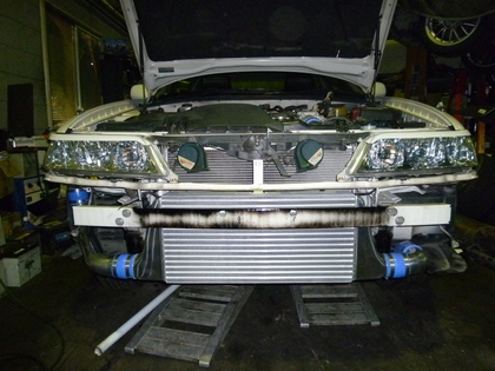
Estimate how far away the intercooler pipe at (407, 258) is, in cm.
117.5
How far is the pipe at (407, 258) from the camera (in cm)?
117.5
